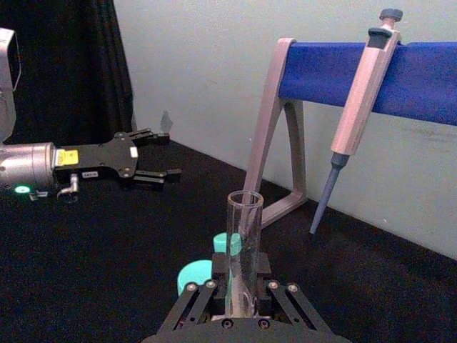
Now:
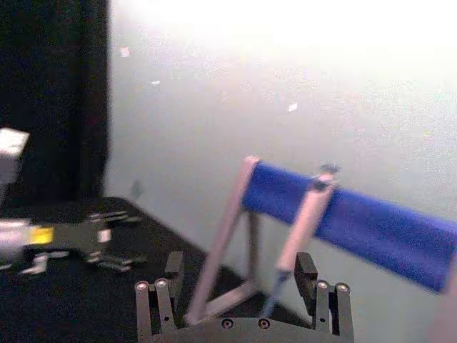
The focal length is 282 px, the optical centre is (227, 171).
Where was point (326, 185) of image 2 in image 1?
[388, 35]
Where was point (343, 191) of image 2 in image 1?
[409, 43]
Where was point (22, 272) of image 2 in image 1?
[58, 196]
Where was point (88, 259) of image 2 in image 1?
[119, 176]
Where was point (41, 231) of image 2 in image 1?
[66, 153]
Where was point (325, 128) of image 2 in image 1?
out of view
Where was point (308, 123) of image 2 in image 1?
out of view
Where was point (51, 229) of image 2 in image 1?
[77, 150]
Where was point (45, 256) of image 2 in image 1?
[75, 177]
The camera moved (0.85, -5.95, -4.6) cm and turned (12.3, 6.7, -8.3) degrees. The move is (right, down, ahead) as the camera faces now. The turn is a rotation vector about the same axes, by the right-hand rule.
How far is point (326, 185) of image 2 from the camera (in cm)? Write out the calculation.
Same point in image 1: (388, 35)
Lens distortion: small
Without the rotation = (388, 35) rotated by (-12.3, -6.7, 8.3) degrees = (350, 128)
Shift in y = 128 - 185 = -57 px
Pixels from centre = 128 - 171 = -43 px
Depth = (focal length × move down - pixels from centre × move ahead) / shift = (282 × (-5.95) - (-43) × (-4.6)) / (-57) = (-1677.9 - 197.8) / (-57) = -1875.7 / (-57) = 32.9 cm
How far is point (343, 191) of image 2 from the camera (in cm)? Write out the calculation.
Same point in image 1: (409, 43)
Lens distortion: small
Without the rotation = (409, 43) rotated by (-12.3, -6.7, 8.3) degrees = (367, 137)
Shift in y = 137 - 191 = -54 px
Pixels from centre = 137 - 171 = -34 px
Depth = (focal length × move down - pixels from centre × move ahead) / shift = (282 × (-5.95) - (-34) × (-4.6)) / (-54) = (-1677.9 - 156.4) / (-54) = -1834.3 / (-54) = 34.0 cm
